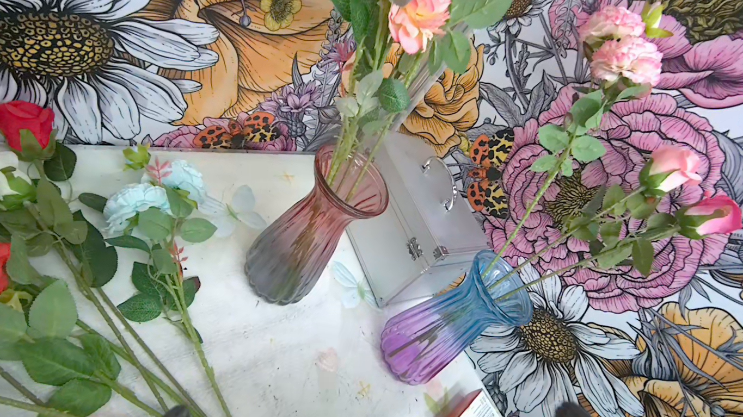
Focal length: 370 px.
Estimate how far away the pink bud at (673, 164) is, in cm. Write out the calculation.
True size: about 5.2 cm
Edges: (671, 145), (676, 188)
Size in the image = sqrt((676 - 671)^2 + (188 - 145)^2) = 43 px
Distance = focal length * true size / size in the image = 370 * 5.2 / 43 = 44.7 cm
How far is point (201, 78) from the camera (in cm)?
51.7
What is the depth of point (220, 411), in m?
0.41
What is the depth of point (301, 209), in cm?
44.6
